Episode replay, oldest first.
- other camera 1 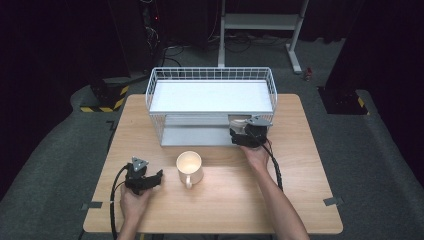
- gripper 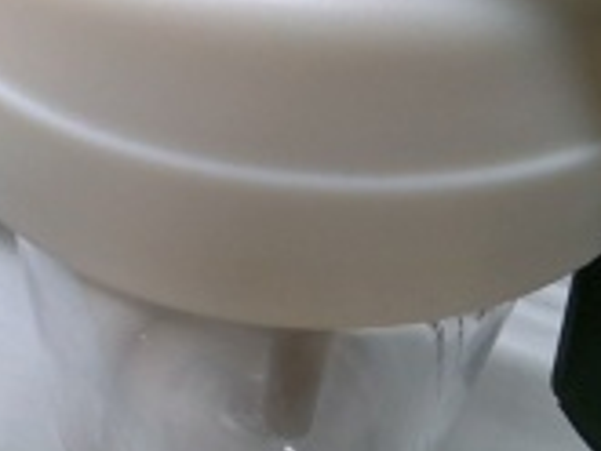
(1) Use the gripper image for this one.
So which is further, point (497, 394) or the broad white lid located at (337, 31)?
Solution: Point (497, 394) sits farther back.
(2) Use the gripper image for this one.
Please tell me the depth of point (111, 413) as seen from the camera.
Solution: 11.4cm, roughly.
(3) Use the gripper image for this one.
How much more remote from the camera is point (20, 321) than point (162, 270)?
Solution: About 10.2cm further away.
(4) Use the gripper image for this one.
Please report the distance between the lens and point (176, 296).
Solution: 6.7cm or so.
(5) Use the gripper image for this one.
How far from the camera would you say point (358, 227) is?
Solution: Maybe 6.2cm.
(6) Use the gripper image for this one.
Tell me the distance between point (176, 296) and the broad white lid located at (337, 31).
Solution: 2.6cm
